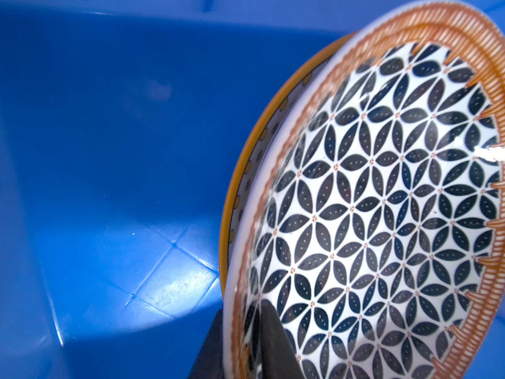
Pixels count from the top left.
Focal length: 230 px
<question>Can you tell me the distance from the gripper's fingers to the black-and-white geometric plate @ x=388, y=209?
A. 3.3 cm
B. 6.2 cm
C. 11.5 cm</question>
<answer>C</answer>
